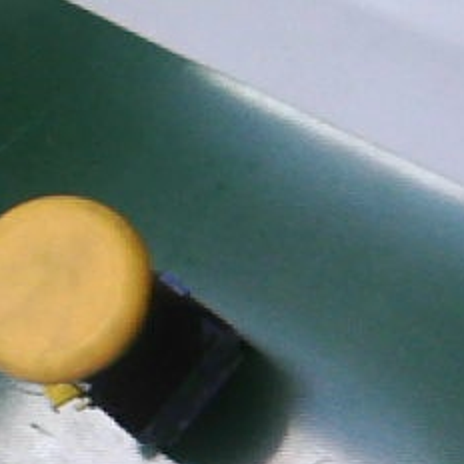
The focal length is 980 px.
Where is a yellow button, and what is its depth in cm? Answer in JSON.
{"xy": [57, 281], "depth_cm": 18.2}
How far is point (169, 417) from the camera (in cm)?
23.3
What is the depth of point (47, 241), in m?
0.184
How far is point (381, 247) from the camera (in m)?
0.257
